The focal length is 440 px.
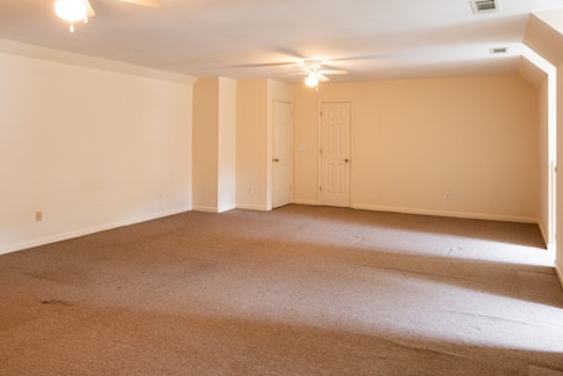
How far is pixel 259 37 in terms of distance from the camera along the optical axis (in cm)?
475

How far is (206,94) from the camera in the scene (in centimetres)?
798

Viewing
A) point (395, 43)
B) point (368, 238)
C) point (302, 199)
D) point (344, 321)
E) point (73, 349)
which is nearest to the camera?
point (73, 349)

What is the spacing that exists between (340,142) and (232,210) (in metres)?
2.63

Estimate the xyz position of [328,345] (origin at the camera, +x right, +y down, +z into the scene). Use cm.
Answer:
(31, 108, 315)

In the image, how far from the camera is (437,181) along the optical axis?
846 centimetres

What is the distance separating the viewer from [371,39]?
197 inches

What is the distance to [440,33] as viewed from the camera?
4.73m

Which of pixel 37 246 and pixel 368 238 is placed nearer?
pixel 37 246

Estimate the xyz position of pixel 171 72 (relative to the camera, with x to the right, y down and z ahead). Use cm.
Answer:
(-187, -196, 716)

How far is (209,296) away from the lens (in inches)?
155

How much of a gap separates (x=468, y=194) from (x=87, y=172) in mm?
6505

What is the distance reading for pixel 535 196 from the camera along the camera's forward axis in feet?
25.8

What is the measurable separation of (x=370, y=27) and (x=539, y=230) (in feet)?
15.6

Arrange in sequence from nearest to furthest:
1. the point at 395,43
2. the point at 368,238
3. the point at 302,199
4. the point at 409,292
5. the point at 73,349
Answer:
the point at 73,349
the point at 409,292
the point at 395,43
the point at 368,238
the point at 302,199

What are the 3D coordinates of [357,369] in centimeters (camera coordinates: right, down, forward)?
(46, 111, 284)

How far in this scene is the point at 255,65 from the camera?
6.69 metres

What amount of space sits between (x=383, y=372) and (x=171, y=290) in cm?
206

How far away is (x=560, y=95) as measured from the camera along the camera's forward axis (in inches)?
176

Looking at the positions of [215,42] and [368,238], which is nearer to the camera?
[215,42]

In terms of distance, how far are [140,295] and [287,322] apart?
1.36 m

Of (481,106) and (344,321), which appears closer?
(344,321)

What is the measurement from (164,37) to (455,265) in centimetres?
414
